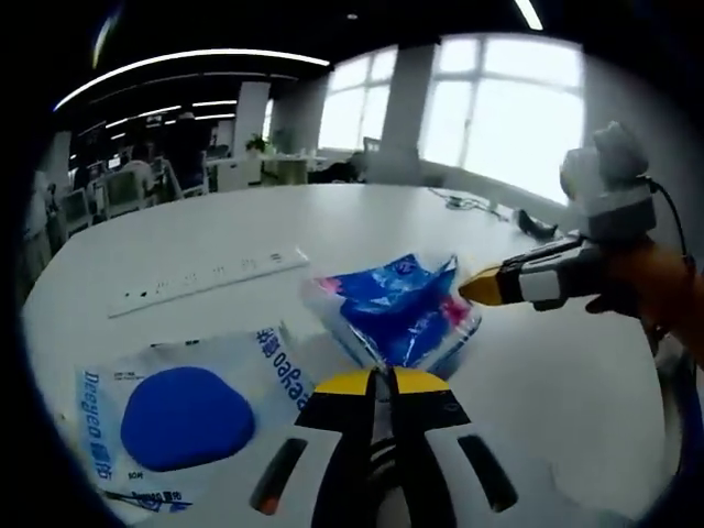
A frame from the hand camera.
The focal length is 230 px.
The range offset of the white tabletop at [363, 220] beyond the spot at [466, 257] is 3.9in.
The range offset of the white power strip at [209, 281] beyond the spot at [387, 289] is 1.7in.
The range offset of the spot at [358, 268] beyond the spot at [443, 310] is 5.2in.
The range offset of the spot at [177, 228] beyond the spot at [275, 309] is 5.3in.
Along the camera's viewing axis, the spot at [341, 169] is 89.5in out.
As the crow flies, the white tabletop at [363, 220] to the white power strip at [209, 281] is 13.7in.
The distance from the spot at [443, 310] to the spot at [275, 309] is 6.2in.
